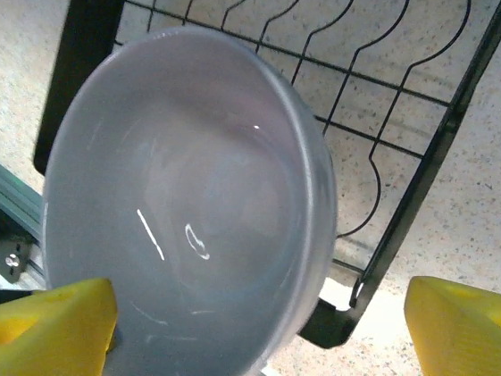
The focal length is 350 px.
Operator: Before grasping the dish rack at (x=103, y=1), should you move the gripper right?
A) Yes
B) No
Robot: B
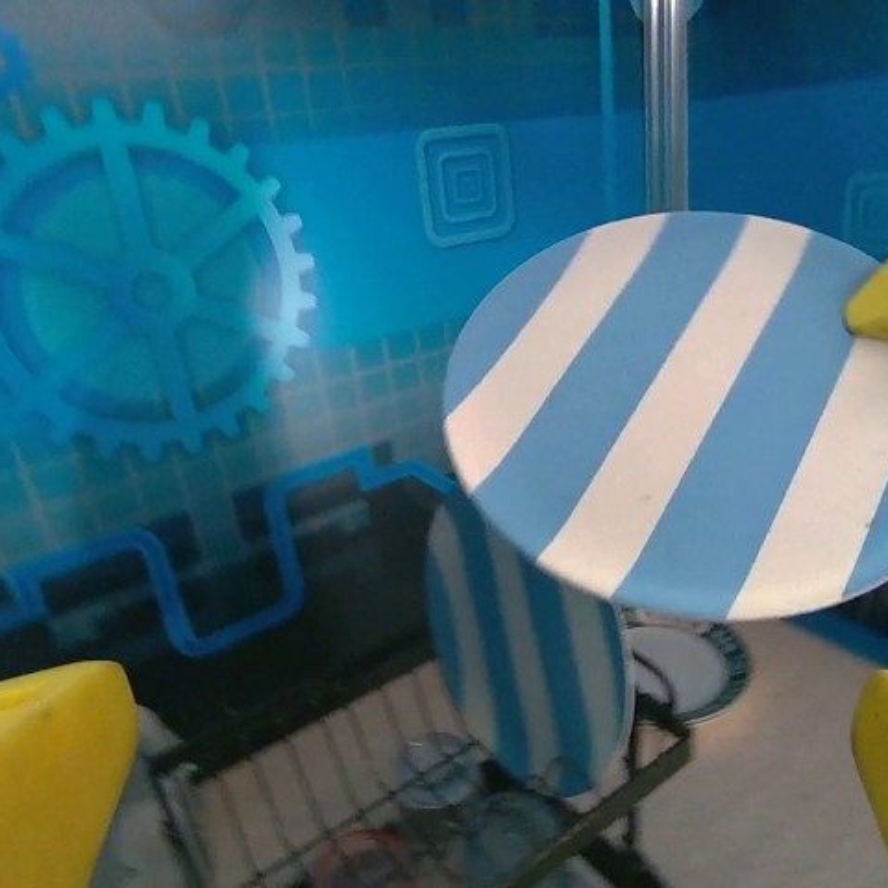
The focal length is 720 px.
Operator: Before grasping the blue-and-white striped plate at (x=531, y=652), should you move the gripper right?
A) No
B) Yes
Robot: B
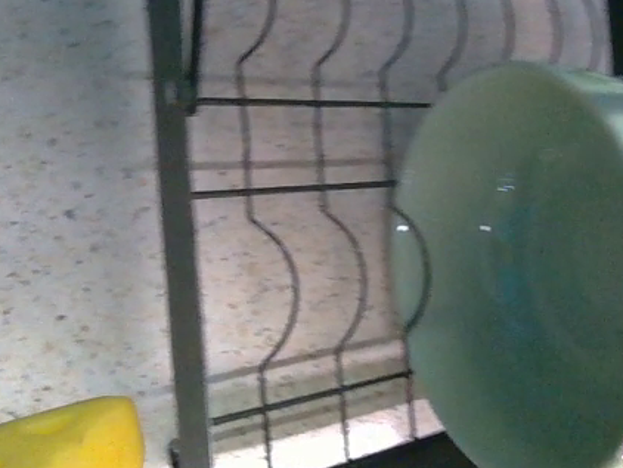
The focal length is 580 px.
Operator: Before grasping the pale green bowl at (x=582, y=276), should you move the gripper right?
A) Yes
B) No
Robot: A
